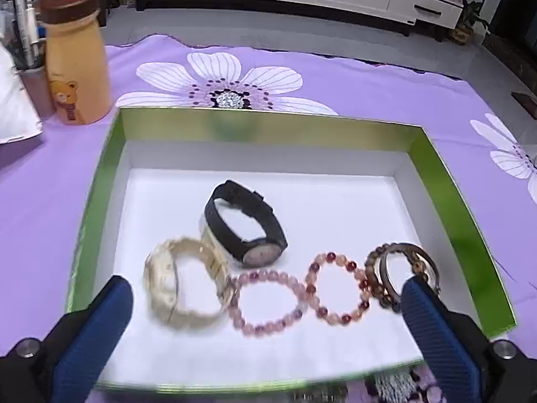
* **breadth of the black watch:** 7.3 cm
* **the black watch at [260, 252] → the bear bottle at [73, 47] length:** 25.7 cm
